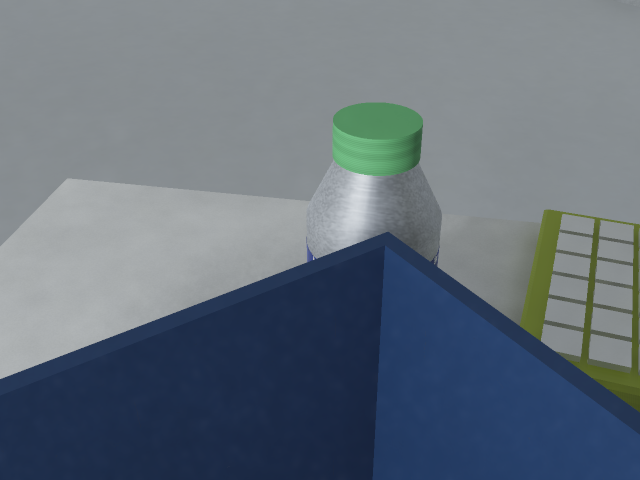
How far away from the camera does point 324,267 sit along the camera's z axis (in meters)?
0.175

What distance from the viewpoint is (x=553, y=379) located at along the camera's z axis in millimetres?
147

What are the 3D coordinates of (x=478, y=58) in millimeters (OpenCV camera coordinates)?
(550, -630, 2632)

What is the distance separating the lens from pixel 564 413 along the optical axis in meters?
0.147

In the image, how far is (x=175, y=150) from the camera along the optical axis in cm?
204.0

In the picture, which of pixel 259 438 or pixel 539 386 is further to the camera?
pixel 259 438

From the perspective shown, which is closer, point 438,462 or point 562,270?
point 438,462

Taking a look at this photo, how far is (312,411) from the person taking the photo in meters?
0.197

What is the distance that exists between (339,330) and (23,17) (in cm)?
323.0

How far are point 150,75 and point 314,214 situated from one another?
7.778ft

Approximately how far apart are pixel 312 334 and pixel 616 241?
243 mm

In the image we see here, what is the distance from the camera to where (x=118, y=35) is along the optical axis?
112.28 inches

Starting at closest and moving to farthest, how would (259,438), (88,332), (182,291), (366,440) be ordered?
(259,438), (366,440), (88,332), (182,291)

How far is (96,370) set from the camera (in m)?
0.151

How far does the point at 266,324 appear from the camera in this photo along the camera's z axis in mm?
172

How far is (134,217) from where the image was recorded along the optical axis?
1.392 feet

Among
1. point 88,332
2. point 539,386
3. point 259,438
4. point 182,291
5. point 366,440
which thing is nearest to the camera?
point 539,386

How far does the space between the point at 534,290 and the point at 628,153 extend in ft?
6.042

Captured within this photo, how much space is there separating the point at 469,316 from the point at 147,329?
6.8 centimetres

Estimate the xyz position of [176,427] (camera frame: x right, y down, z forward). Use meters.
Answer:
(-0.032, 0.042, 0.171)

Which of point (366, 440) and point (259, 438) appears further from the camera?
point (366, 440)

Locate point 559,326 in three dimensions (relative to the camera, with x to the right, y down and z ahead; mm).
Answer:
(101, 37, 320)
